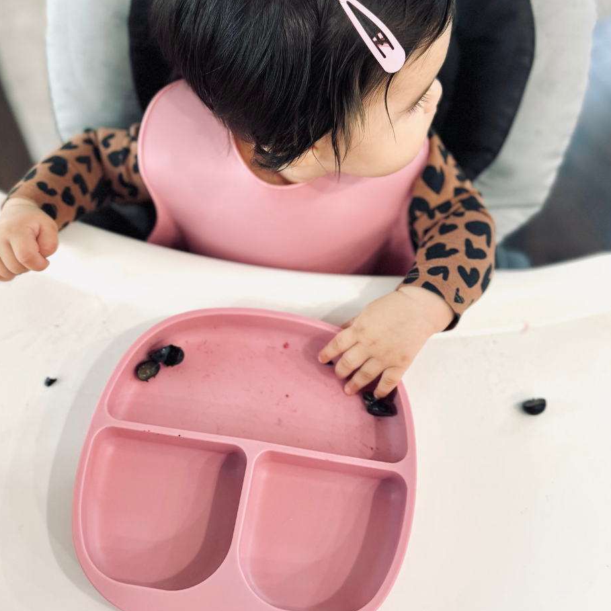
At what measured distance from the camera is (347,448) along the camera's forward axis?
486mm

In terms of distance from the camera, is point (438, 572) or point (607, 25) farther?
point (607, 25)

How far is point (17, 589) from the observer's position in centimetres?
43

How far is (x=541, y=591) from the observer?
44cm

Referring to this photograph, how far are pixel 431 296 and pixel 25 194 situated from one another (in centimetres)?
43

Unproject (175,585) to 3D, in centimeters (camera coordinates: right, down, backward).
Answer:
(-10, 21, -43)

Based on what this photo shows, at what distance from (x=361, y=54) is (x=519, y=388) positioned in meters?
0.33

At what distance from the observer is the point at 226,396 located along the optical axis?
19.9 inches

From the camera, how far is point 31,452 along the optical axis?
1.57 feet

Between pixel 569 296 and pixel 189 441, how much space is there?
40 cm

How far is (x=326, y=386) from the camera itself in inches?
20.5

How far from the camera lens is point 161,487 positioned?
1.51ft

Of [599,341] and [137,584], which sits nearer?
[137,584]

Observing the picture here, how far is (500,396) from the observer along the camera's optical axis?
532 millimetres

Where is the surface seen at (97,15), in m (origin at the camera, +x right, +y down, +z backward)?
(-0.23, -0.31, -0.60)

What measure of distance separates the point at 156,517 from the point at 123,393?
112 mm

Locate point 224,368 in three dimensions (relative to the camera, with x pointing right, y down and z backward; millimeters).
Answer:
(-76, 59, -522)

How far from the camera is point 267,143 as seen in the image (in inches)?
18.3

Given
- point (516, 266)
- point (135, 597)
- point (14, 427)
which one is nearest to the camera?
point (135, 597)

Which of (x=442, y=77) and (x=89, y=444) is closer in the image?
(x=89, y=444)

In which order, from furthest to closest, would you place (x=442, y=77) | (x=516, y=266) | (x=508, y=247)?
(x=508, y=247) > (x=516, y=266) > (x=442, y=77)

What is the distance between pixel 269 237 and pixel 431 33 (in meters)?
0.29

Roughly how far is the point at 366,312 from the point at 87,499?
287mm
